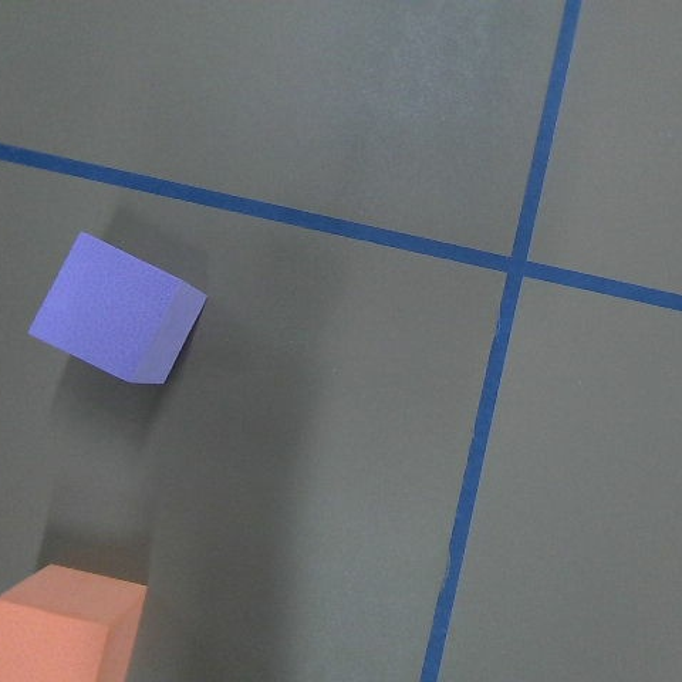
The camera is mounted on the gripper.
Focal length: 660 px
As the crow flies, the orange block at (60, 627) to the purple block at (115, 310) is 164 mm.
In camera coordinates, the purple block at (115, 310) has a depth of 345 mm.
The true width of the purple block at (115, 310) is 78 mm.
